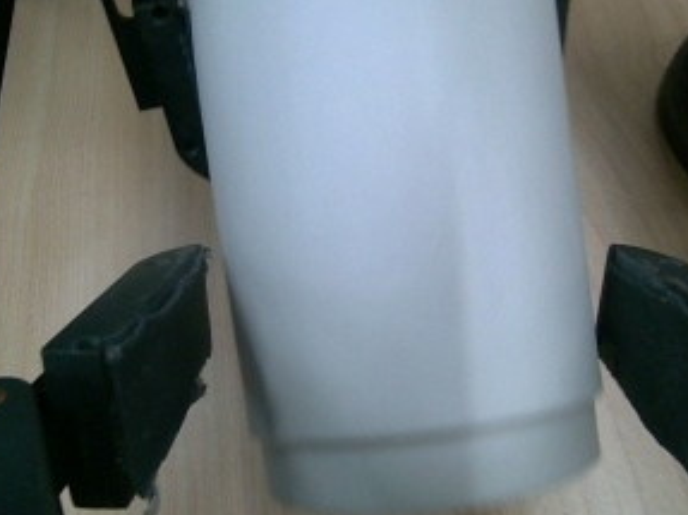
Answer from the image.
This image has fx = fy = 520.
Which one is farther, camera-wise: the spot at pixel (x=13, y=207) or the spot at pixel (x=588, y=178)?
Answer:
the spot at pixel (x=13, y=207)
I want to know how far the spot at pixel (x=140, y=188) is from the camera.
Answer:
9.0 in
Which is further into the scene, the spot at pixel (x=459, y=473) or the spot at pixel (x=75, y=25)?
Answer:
the spot at pixel (x=75, y=25)
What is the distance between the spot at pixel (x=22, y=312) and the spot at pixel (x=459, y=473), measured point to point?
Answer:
7.8 in
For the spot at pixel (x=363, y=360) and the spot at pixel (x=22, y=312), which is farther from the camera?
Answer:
the spot at pixel (x=22, y=312)
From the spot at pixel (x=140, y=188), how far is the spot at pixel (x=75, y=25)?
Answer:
4.8 in
